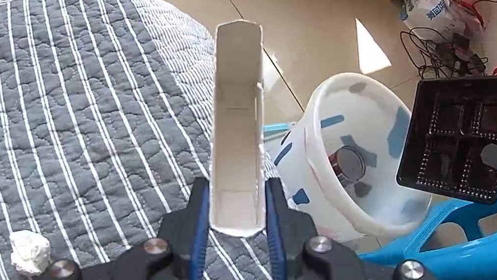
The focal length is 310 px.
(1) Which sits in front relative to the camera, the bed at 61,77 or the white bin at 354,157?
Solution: bed
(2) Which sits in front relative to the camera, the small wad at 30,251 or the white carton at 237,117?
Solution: white carton
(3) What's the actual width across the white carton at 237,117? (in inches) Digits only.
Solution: 0.8
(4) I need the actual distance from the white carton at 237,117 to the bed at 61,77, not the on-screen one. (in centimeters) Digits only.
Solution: 21.1
